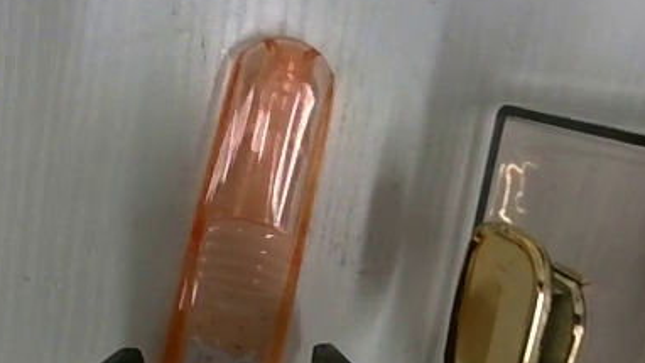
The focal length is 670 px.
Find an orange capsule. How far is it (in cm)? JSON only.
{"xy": [252, 216], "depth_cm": 14.0}
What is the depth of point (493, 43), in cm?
14.7
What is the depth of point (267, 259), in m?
0.143
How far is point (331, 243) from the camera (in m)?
0.156
